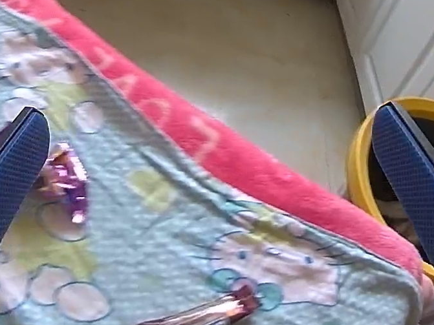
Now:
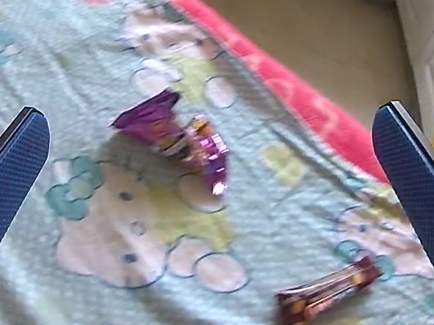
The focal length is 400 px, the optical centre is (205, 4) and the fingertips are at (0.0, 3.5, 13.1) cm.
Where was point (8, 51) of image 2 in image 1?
out of view
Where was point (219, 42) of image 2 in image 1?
[89, 65]
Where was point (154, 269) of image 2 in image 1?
[15, 296]
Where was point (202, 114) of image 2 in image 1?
[66, 142]
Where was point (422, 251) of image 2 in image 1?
[320, 274]
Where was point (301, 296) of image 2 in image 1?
out of view
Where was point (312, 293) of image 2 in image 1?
out of view
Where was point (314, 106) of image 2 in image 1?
[191, 125]
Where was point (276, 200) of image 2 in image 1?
[142, 228]
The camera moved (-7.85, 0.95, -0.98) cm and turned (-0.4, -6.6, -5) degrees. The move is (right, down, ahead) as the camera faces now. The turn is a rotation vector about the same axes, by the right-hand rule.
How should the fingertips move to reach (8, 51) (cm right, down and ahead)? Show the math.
Same point in image 1: out of view, so can't triangulate
Depth by eye ~ 29.8 cm
Right of the camera ~ -16.1 cm
Down from the camera ~ 3.9 cm
From the fingertips = (right, down, depth) - fingertips = (-16.1, 3.9, 29.8) - (0.0, 3.5, 13.1) = (-16.1, 0.4, 16.7) cm
Would closing now pinch that exact spot? no
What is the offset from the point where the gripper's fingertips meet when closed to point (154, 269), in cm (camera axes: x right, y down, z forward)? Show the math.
Same point in image 1: (15, 296)
Lens distortion: too large to triangulate
Depth by eye ~ 19.7 cm
Right of the camera ~ -3.0 cm
Down from the camera ~ 15.7 cm
From the fingertips = (right, down, depth) - fingertips = (-3.0, 15.7, 19.7) - (0.0, 3.5, 13.1) = (-3.0, 12.2, 6.6) cm
Would closing now pinch that exact spot? no
